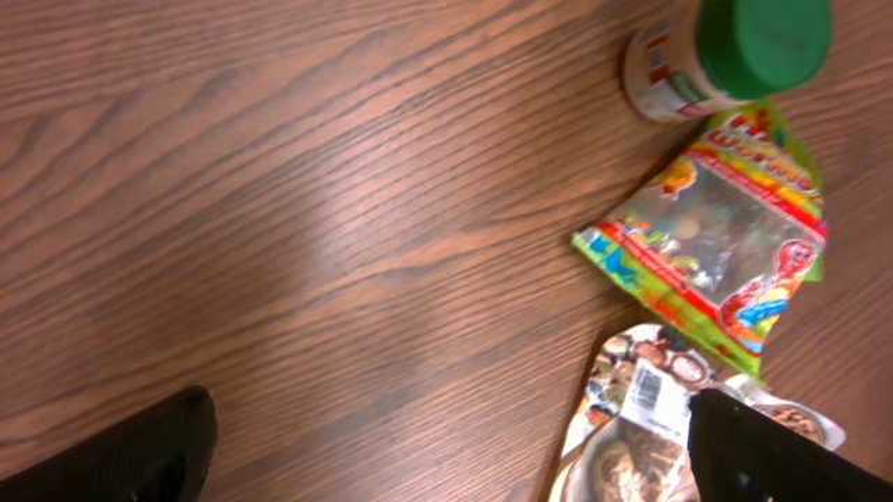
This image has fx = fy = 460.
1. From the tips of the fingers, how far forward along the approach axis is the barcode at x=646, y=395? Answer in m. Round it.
0.14 meters forward.
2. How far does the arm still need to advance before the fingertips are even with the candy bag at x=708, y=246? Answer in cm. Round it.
The candy bag at x=708, y=246: 17 centimeters.
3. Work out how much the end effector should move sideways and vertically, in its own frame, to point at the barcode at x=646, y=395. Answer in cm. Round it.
The gripper should go 12 centimeters right and 13 centimeters down.
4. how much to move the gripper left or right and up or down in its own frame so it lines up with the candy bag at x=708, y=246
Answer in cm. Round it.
Shift 15 centimeters right and 4 centimeters down.
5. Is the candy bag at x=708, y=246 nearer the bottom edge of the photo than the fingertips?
No.
